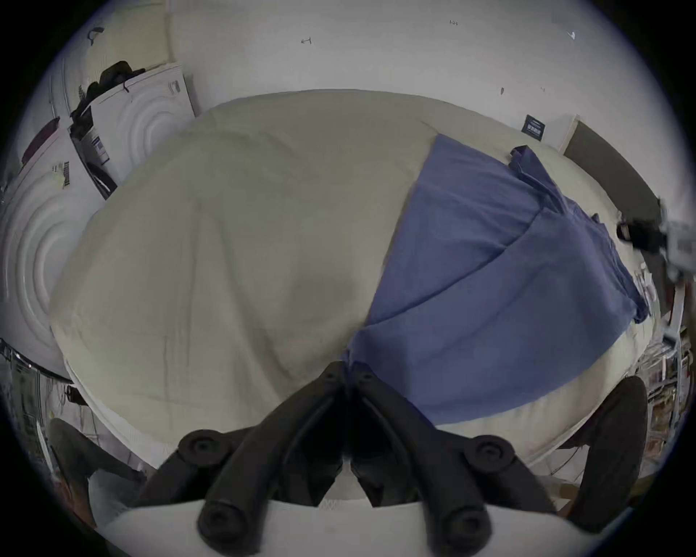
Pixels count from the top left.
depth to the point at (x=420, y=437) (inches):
2.1
